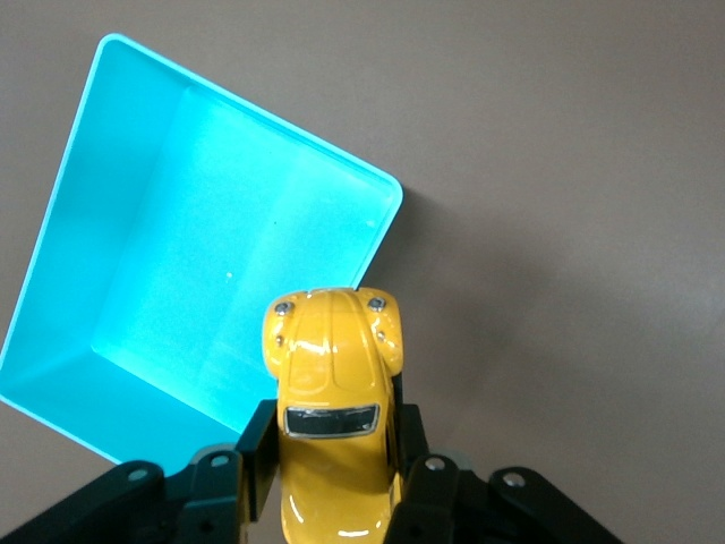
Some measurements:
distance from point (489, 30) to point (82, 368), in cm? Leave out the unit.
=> 50.2
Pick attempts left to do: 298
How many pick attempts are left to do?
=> 298 pick attempts
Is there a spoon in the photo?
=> No, there isn't.
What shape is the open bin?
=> Rectangular with rounded corners
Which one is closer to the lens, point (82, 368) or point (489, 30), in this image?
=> point (489, 30)
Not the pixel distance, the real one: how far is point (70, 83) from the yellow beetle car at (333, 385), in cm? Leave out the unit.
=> 45.1
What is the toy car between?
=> The black gripper fingers
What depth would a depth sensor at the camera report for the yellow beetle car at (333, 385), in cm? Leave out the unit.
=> 14.1
